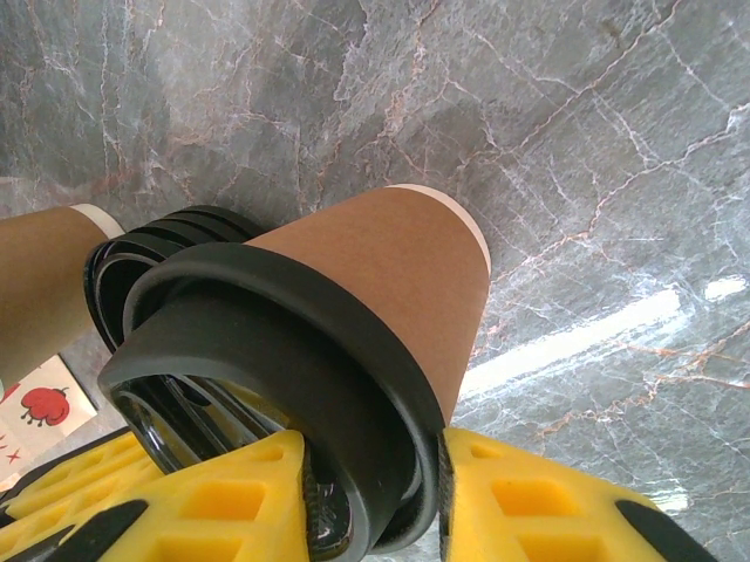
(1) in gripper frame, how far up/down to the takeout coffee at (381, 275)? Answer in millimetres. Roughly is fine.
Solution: In the end effector's frame, the vertical correction needed to align with the takeout coffee at (381, 275) is 26 millimeters up.
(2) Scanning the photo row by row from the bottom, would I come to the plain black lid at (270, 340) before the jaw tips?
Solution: No.
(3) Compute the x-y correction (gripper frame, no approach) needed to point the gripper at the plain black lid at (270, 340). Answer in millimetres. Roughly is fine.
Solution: To center the plain black lid at (270, 340) on the tool axis, the gripper moves 21 millimeters to the left and 23 millimeters up.
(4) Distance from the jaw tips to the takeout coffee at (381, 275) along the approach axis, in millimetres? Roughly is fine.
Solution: Roughly 28 millimeters ahead of the tips.
